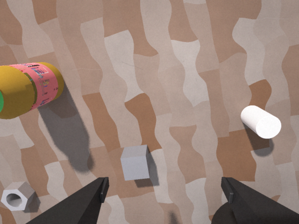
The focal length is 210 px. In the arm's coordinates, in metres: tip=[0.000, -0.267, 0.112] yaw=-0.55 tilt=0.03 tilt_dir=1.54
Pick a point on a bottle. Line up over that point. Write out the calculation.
Bottle: pixel (27, 88)
Going straight down, the gripper lands at: (161, 119)
Error right in the picture: about -0.114 m
Error up in the picture: about 0.051 m
Picture right, in the arm's axes = (cos(yaw), sin(yaw)) = (cos(-0.55), sin(-0.55)) = (0.853, -0.523)
Picture up, in the arm's axes = (-sin(yaw), cos(yaw)) = (0.523, 0.853)
Move = error right * picture right + error up * picture up = -0.114 * (0.853, -0.523) + 0.051 * (0.523, 0.853) = (-0.071, 0.103) m
New position = tip + move = (0.000, -0.267) + (-0.071, 0.103) = (-0.071, -0.164) m
Length of the move = sqrt((-0.071)^2 + 0.103^2) = 0.125 m
Already lined up (within 0.02 m)? 0.125 >= 0.02, so no
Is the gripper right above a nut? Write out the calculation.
Nut: pixel (14, 199)
Going straight down, the gripper lands at: (161, 119)
Error right in the picture: about -0.199 m
Error up in the picture: about -0.110 m
Picture right, in the arm's axes = (cos(yaw), sin(yaw)) = (cos(-0.55), sin(-0.55)) = (0.853, -0.523)
Picture up, in the arm's axes = (-sin(yaw), cos(yaw)) = (0.523, 0.853)
Move = error right * picture right + error up * picture up = -0.199 * (0.853, -0.523) + (-0.110) * (0.523, 0.853) = (-0.227, 0.010) m
New position = tip + move = (0.000, -0.267) + (-0.227, 0.010) = (-0.227, -0.257) m
Length of the move = sqrt((-0.227)^2 + 0.010^2) = 0.227 m
Lined up (within 0.02 m)? 0.227 >= 0.02, so no
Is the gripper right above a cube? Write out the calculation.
Cube: pixel (135, 162)
Going straight down, the gripper lands at: (161, 119)
Error right in the picture: about -0.030 m
Error up in the picture: about -0.041 m
Picture right, in the arm's axes = (cos(yaw), sin(yaw)) = (cos(-0.55), sin(-0.55)) = (0.853, -0.523)
Picture up, in the arm's axes = (-sin(yaw), cos(yaw)) = (0.523, 0.853)
Move = error right * picture right + error up * picture up = -0.030 * (0.853, -0.523) + (-0.041) * (0.523, 0.853) = (-0.047, -0.019) m
New position = tip + move = (0.000, -0.267) + (-0.047, -0.019) = (-0.047, -0.286) m
Length of the move = sqrt((-0.047)^2 + (-0.019)^2) = 0.051 m
Lined up (within 0.02 m)? 0.051 >= 0.02, so no
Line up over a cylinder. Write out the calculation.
Cylinder: pixel (260, 122)
Going straight down, the gripper lands at: (161, 119)
Error right in the picture: about 0.095 m
Error up in the picture: about 0.010 m
Picture right, in the arm's axes = (cos(yaw), sin(yaw)) = (cos(-0.55), sin(-0.55)) = (0.853, -0.523)
Picture up, in the arm's axes = (-sin(yaw), cos(yaw)) = (0.523, 0.853)
Move = error right * picture right + error up * picture up = 0.095 * (0.853, -0.523) + 0.010 * (0.523, 0.853) = (0.086, -0.041) m
New position = tip + move = (0.000, -0.267) + (0.086, -0.041) = (0.086, -0.308) m
Length of the move = sqrt(0.086^2 + (-0.041)^2) = 0.095 m
Already lined up (within 0.02 m)? 0.095 >= 0.02, so no
